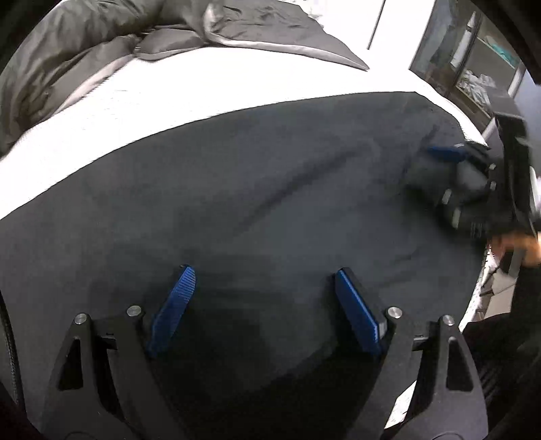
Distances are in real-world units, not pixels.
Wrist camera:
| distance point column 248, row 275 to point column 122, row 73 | 564 mm |
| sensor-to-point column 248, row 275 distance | 130 mm |
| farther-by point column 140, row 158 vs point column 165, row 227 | 35 mm |
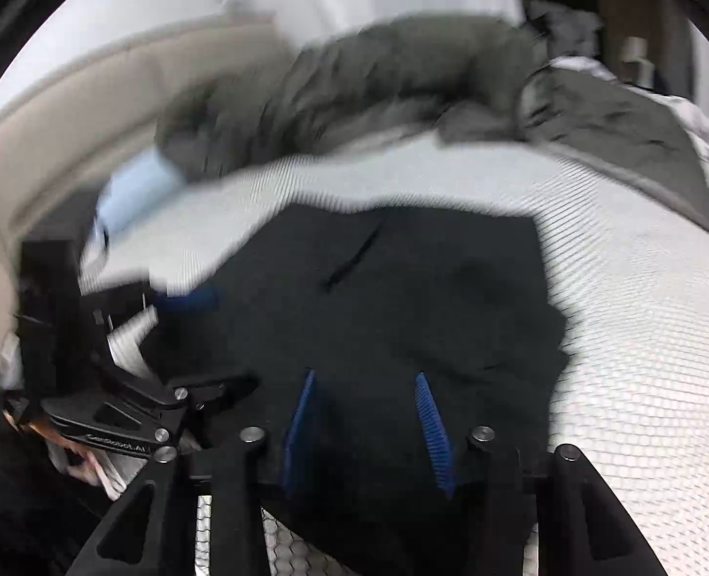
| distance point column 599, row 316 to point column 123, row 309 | 382 mm |
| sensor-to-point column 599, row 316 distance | 187 mm |
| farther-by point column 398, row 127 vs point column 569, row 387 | 505 mm |
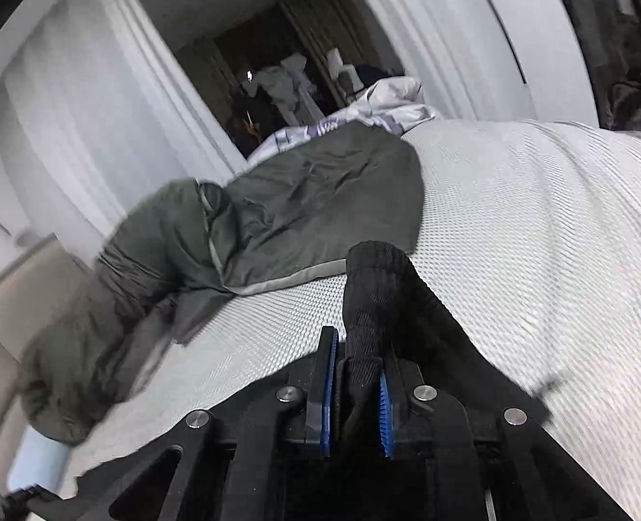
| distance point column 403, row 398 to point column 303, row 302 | 448 mm |
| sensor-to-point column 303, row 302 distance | 519 mm |
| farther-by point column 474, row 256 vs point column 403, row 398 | 273 mm |
